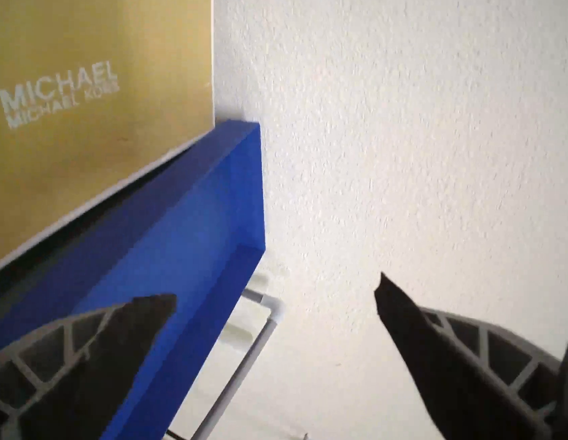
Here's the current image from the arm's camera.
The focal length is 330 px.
Query: how far away is the point at (143, 69) from the camera in this shot
Result: Approximately 20.5cm
Query: Could you estimate how far the point at (511, 313) is from the camera?
Result: Approximately 34.1cm
Query: Please tell me the depth of the point at (350, 31) as seen from the camera.
Result: Approximately 27.0cm
Query: Going by depth from the camera, is the point at (430, 377) the nearer one relative to the point at (73, 100)? True or false?
Result: True
